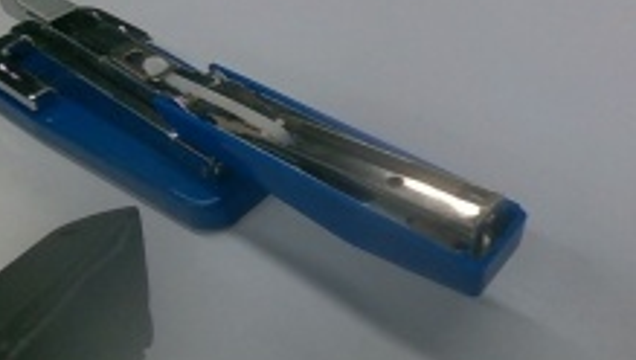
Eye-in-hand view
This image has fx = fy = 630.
[request] Who's closer to the camera, the surface at (x=503, y=306) or the surface at (x=94, y=355)?
[reply] The surface at (x=94, y=355)
[request] How much distance separates the camera from the stapler near (x=239, y=140)? Round it. Don't use digits.
[reply] Eighteen centimetres
[request] Which one's nearer, the surface at (x=410, y=283) or the surface at (x=82, y=323)?
[reply] The surface at (x=82, y=323)
[request] What distance separates the surface at (x=561, y=294) from the camera? Round it. Don't use digits.
[reply] Seventeen centimetres
[request] Tell which is farther away: the surface at (x=106, y=352) or the surface at (x=161, y=222).
[reply] The surface at (x=161, y=222)
[request] How much distance lies between the surface at (x=82, y=323) and the stapler near (x=239, y=140), point to point? Round it. Don't use digits.
[reply] Eleven centimetres
